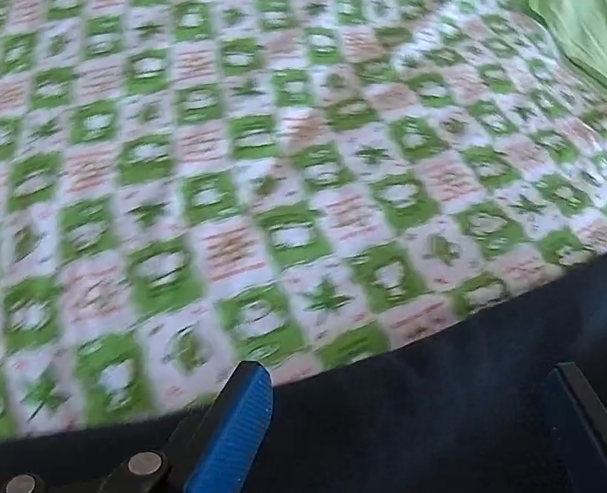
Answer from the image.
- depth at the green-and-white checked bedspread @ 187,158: 31 centimeters
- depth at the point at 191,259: 26 centimeters
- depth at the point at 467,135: 35 centimeters
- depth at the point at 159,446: 18 centimeters
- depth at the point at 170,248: 26 centimeters
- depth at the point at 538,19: 50 centimeters
